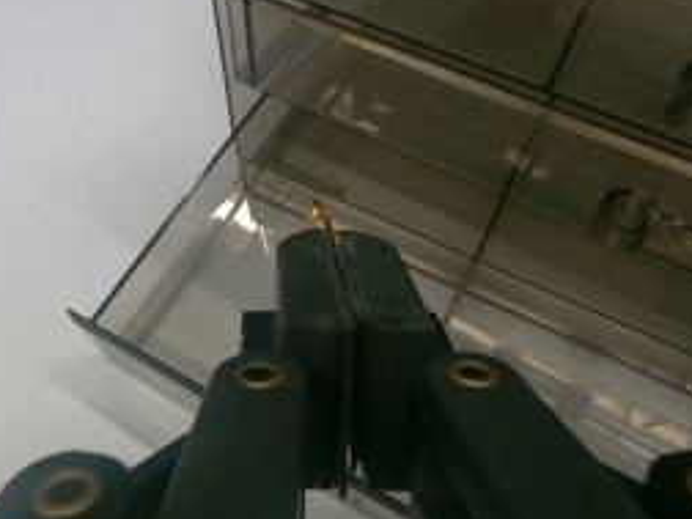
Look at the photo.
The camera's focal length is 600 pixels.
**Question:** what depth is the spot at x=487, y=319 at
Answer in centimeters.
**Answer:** Somewhere near 17.1 cm.

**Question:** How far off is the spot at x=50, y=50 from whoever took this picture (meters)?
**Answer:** Roughly 0.222 m from the viewpoint.

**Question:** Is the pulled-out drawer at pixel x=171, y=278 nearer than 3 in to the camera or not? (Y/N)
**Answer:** N

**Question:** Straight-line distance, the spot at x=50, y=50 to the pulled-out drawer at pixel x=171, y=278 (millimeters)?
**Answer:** I'd say 120 mm.

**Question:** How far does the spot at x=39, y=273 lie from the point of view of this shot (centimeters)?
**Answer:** The camera is 17.2 cm from the spot at x=39, y=273.

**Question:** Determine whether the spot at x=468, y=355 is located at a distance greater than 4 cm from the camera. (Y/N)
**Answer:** Y

